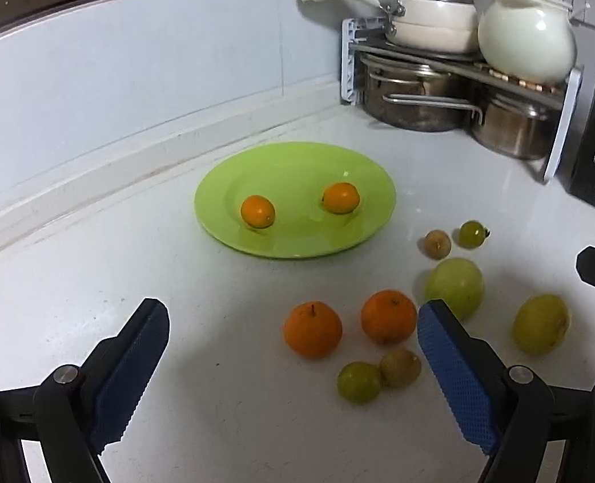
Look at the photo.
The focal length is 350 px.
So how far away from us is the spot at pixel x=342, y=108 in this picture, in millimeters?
613 mm.

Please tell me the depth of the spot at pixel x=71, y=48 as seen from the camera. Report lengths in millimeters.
300 mm.

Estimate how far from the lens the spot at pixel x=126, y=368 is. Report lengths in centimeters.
7.9 cm.

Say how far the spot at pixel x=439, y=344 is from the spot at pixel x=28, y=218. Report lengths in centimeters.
46.4 cm.

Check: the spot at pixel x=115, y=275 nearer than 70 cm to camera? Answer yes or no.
Yes.

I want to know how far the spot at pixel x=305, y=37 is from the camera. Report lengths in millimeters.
513 mm.

